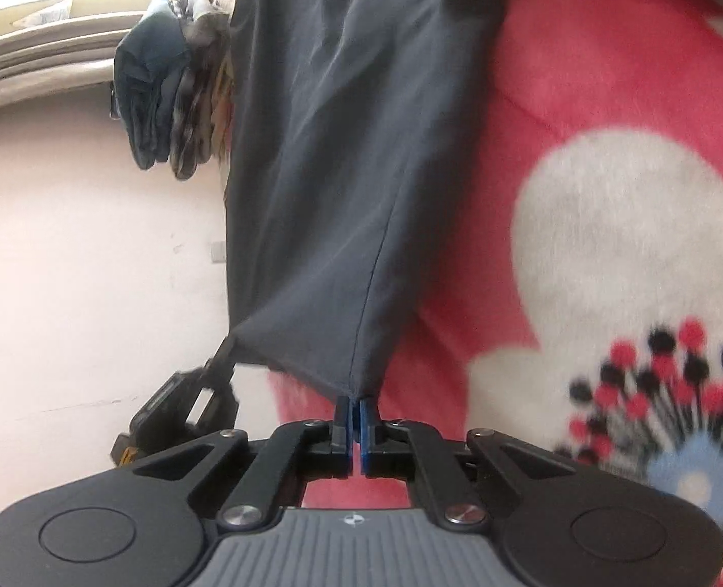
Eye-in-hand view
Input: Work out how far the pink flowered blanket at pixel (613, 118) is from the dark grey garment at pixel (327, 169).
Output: ~152 millimeters
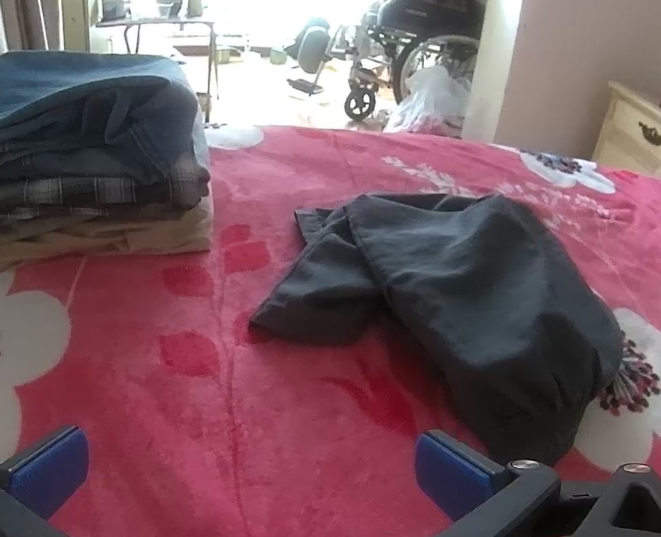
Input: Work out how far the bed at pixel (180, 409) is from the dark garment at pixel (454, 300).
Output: ~215 millimeters
